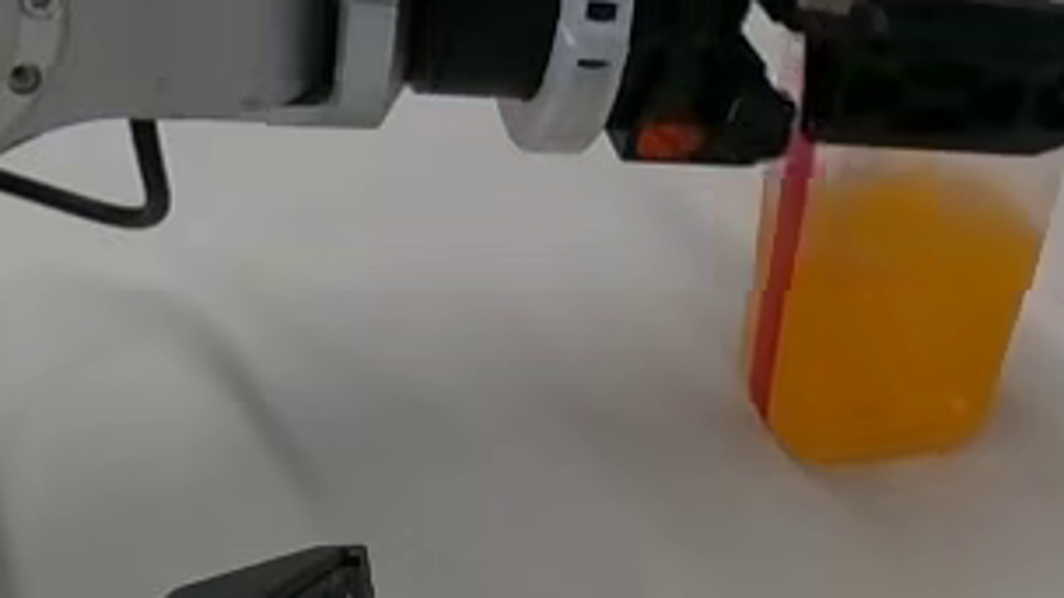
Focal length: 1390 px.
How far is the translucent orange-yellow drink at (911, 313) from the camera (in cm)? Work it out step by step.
True span ~ 6.0 cm
Opposite edges: (755, 293), (1011, 327)
Span in pixels = sqrt((1011 - 755)**2 + (327 - 293)**2) = 258 px
Distance = focal length * true span / span in pixels = 1390 * 6.0 / 258 = 32.3 cm
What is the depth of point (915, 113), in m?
0.260
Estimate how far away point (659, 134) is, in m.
0.263
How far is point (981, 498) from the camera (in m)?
0.322
